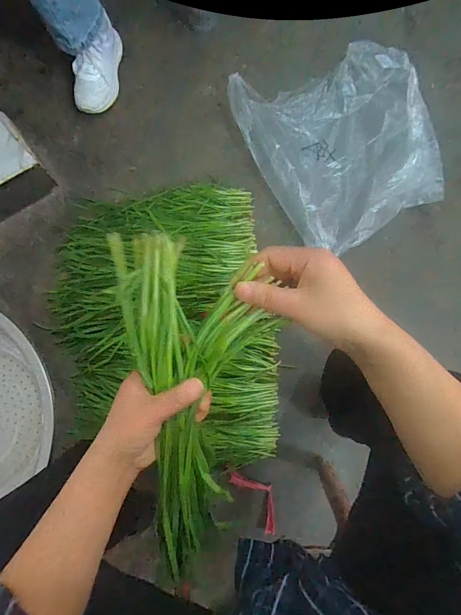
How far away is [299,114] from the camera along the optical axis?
860mm

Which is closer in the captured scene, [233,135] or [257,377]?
[257,377]

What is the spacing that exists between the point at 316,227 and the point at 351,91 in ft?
1.279

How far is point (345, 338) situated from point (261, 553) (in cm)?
34.1

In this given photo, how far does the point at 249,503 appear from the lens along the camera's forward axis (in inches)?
29.91

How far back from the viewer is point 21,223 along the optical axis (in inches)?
32.70

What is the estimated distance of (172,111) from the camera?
2.985 ft

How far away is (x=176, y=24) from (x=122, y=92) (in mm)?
222

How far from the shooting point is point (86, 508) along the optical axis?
28.1 cm

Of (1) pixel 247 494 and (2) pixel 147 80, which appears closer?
(1) pixel 247 494

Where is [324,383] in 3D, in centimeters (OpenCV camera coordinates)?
(18.6, 15.1, 66.8)

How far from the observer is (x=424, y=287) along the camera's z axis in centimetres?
89.7

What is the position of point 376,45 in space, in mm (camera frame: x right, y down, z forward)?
(365, -656, 845)

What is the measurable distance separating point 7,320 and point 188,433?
49.0 cm

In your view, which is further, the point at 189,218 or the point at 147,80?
the point at 147,80

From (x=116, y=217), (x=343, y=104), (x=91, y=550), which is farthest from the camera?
(x=343, y=104)

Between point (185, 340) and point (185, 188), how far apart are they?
0.607m

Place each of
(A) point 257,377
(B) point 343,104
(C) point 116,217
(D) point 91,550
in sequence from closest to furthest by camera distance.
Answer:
(D) point 91,550 < (A) point 257,377 < (C) point 116,217 < (B) point 343,104

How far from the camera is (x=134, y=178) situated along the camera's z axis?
890 millimetres

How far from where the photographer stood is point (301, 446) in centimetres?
77.2

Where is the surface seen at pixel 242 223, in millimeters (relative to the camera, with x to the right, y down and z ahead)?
(27, -188, 760)

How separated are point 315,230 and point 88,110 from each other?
654 mm

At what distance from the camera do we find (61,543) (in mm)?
269
